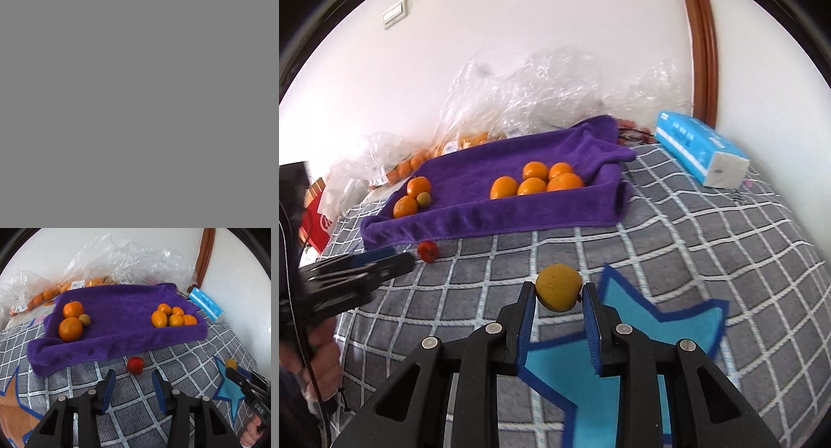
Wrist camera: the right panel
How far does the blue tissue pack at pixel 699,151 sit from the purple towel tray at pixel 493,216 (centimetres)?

26.4 cm

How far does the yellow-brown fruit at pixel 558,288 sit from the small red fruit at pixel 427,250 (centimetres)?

16.2 cm

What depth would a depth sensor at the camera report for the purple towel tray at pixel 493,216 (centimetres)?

20.6 cm

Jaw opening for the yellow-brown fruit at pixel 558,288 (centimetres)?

2.4 cm

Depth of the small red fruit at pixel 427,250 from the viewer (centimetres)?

19.2 cm

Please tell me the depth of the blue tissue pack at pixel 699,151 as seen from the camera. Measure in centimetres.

21.6 cm

